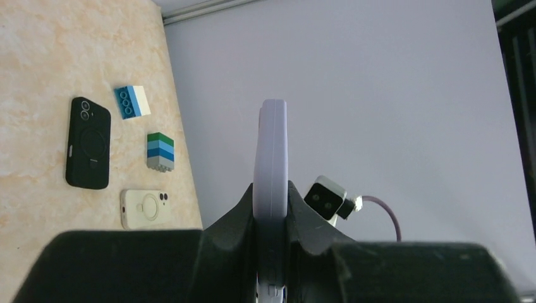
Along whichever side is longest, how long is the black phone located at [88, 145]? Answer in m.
0.152 meters.
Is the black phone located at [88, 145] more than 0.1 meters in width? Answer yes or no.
No.
